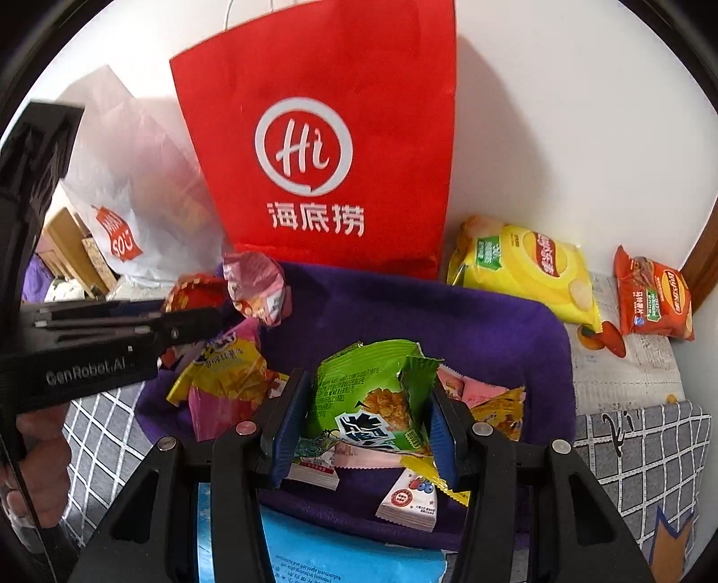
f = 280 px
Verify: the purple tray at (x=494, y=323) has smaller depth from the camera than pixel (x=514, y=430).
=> No.
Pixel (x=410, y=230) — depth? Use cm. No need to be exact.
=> Around 21 centimetres.
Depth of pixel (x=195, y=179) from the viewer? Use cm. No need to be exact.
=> It's 26 centimetres away.
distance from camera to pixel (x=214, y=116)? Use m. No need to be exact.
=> Roughly 0.16 metres.
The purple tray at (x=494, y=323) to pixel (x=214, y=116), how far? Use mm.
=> That's roughly 303 millimetres.
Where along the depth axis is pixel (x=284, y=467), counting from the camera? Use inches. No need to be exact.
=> It's roughly 3 inches from the lens.
